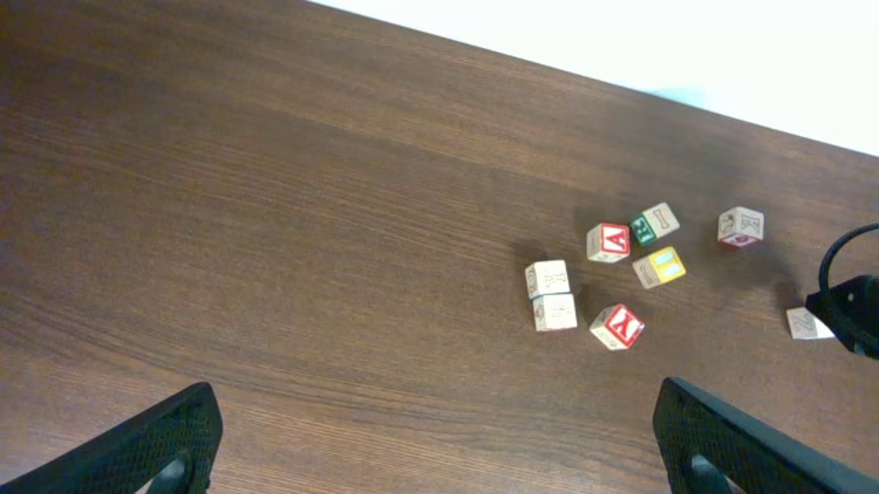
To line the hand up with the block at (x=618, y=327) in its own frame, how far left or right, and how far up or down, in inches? 6.5 inches right and 6.9 inches down
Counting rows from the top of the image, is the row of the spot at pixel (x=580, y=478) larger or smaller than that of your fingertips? larger
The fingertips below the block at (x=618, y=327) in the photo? yes
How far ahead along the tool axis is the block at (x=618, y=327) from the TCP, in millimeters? 265 millimeters
